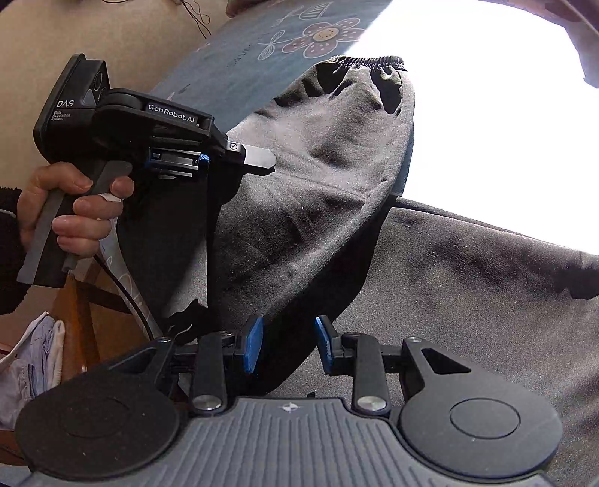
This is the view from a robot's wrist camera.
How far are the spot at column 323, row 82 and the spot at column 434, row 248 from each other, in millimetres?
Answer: It's about 249 millimetres.
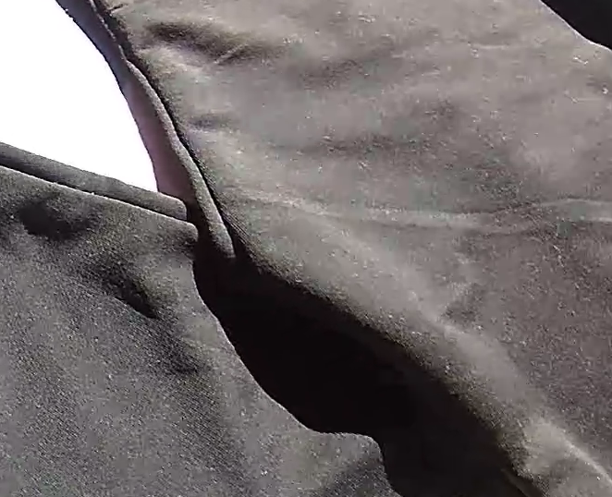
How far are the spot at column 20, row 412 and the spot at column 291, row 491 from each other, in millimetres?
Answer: It's about 91 millimetres.
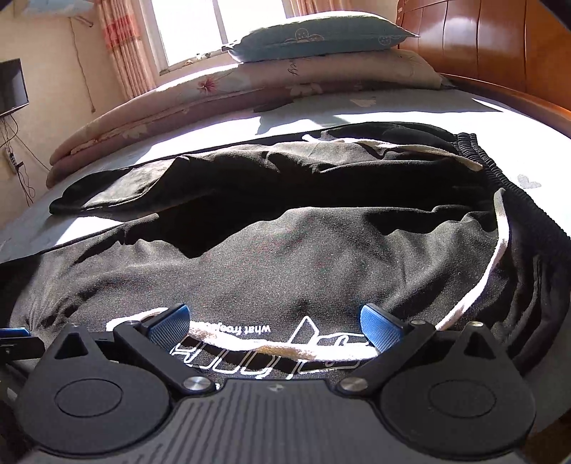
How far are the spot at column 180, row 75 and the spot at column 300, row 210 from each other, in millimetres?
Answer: It's about 2647 millimetres.
